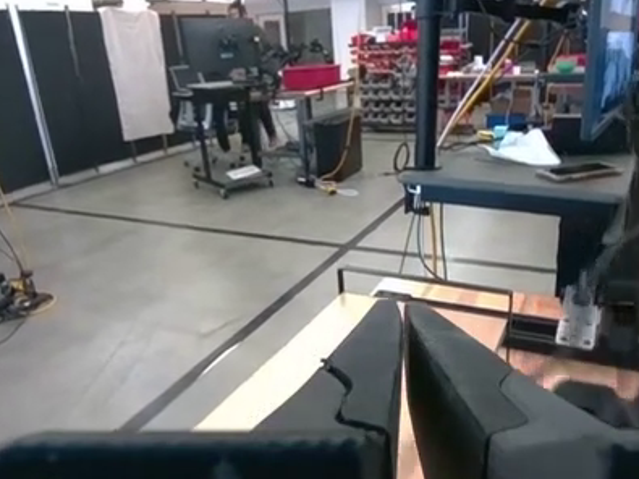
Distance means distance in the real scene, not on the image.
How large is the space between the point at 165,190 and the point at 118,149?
3.910ft

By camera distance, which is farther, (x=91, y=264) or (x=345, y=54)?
(x=345, y=54)

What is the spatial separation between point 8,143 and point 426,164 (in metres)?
4.68

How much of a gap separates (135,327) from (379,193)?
2.35m

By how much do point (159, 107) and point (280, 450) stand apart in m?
6.15

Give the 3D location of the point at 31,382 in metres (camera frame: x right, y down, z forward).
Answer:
(-1.181, 0.588, 2.230)

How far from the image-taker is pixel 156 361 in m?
2.29

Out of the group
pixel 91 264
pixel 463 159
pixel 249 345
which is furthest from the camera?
pixel 91 264

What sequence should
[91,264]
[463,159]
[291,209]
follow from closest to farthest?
[463,159] → [91,264] → [291,209]

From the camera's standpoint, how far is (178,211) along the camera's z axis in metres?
4.30

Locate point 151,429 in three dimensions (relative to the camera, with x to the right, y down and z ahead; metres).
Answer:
(-0.591, 0.670, 1.894)

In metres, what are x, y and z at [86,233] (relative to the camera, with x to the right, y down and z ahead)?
(-1.701, -0.043, 3.950)

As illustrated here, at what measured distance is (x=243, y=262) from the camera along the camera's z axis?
10.540 feet

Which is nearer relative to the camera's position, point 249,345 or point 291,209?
point 249,345

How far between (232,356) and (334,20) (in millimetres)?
3956

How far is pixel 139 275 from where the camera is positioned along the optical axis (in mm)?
3156

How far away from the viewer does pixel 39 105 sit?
16.145 ft

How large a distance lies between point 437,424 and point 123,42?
600.5cm

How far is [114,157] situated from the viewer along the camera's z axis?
5682 mm

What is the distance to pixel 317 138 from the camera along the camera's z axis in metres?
4.60

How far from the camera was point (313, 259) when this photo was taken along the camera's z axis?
3179 mm

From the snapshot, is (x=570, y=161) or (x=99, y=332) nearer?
(x=570, y=161)

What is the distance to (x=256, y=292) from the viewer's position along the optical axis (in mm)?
2845
